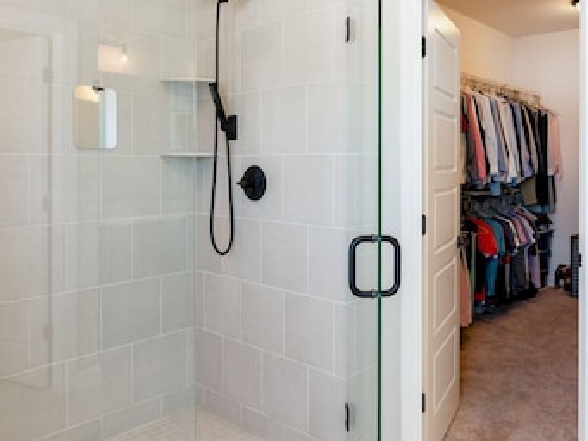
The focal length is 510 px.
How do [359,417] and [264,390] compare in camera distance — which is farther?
[264,390]

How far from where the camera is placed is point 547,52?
5.08 metres

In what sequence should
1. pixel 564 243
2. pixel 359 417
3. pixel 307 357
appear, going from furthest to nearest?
pixel 564 243 > pixel 307 357 > pixel 359 417

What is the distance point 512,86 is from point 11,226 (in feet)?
15.8

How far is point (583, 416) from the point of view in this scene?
207 centimetres

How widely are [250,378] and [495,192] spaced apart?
2.70 metres

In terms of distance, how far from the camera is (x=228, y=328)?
2486 mm

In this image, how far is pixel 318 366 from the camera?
84.1 inches

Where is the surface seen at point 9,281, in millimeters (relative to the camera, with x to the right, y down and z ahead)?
(-1078, 228, 2021)

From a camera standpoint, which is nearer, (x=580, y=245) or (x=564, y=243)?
(x=580, y=245)

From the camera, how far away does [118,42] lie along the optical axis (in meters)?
2.11

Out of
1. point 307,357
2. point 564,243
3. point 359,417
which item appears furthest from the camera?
point 564,243

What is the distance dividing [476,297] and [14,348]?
321 cm

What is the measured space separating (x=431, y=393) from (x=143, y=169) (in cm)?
158

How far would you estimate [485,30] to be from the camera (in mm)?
4773

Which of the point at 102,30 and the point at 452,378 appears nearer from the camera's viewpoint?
the point at 102,30

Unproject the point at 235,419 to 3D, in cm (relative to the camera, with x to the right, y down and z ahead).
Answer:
(-27, 93, 247)

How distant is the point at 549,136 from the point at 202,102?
384 cm

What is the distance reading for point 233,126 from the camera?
7.74ft

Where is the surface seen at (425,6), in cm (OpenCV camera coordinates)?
(52, -85, 196)

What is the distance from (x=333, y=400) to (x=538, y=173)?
12.0 ft

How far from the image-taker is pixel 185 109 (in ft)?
7.76

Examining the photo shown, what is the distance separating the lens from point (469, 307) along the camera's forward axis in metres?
3.57
